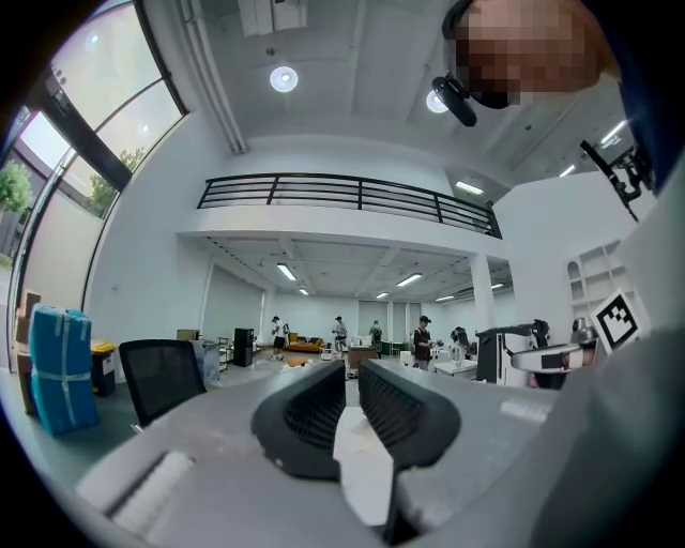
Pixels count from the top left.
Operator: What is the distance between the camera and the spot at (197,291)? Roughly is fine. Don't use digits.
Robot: eight feet
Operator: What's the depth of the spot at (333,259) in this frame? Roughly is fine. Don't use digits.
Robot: eleven feet
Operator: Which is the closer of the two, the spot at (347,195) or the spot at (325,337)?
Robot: the spot at (347,195)
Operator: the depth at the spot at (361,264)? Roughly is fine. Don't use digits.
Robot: twelve feet
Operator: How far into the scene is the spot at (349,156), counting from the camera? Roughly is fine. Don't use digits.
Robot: ten feet
